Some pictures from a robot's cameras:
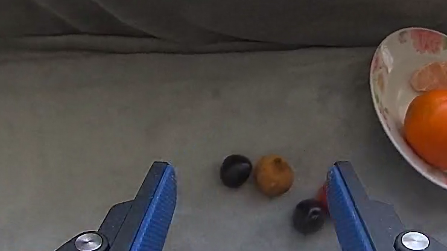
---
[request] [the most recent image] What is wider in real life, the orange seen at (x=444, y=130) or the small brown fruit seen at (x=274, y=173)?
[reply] the orange
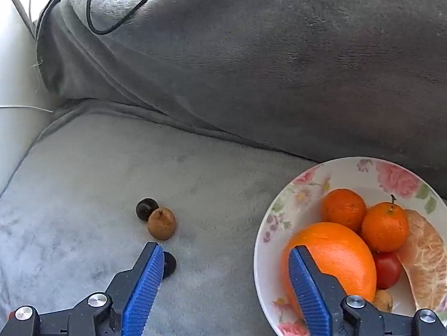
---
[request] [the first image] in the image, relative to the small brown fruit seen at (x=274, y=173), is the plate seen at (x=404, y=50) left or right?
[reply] right
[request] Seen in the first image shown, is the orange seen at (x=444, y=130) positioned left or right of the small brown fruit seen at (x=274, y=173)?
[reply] right
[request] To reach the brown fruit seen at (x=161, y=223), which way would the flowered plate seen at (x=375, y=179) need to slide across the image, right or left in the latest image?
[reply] left
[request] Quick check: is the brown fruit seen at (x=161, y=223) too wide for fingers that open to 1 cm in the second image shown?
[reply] yes
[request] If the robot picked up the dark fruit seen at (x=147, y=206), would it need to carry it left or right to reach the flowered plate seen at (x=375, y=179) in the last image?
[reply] right
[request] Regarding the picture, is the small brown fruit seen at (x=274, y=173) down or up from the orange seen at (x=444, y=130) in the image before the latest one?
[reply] down
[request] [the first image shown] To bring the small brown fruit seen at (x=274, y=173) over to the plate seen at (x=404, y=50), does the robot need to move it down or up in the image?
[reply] up
